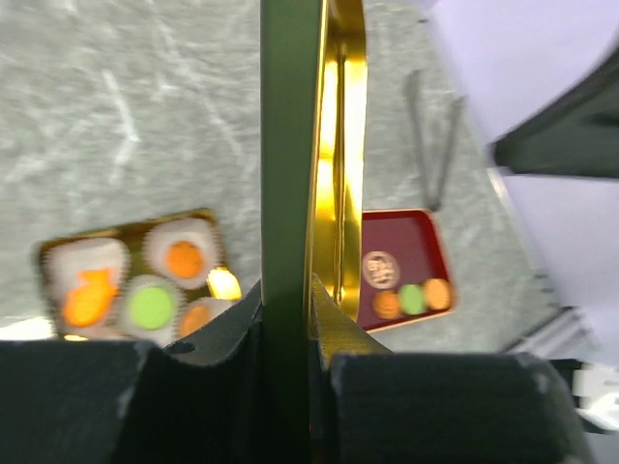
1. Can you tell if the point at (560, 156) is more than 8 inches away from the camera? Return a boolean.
False
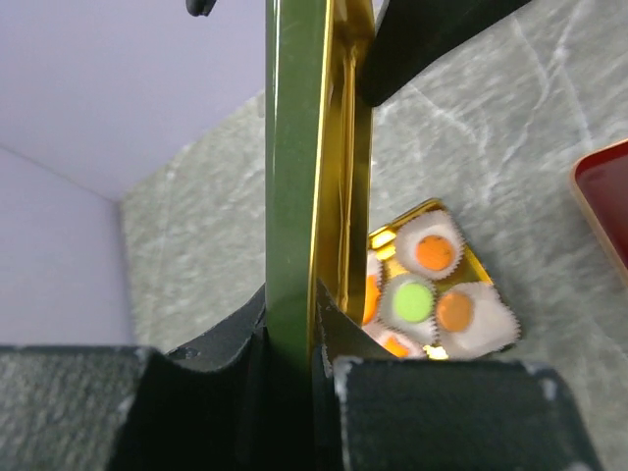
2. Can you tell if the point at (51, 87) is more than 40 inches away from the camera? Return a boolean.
False
